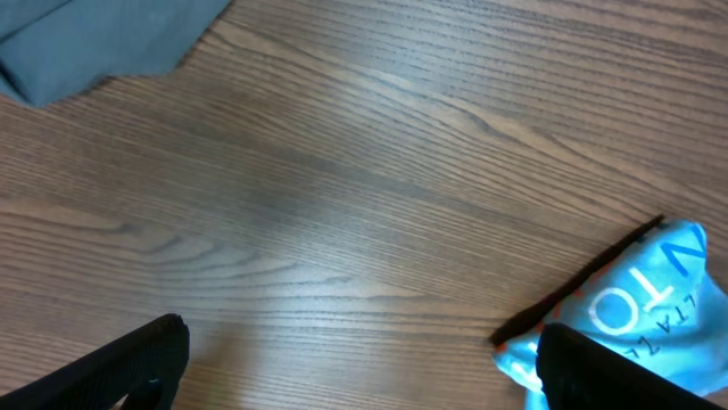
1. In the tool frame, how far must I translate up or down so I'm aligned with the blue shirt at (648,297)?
Down: 13.5 cm.
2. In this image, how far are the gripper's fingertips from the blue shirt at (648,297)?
32.7 cm.
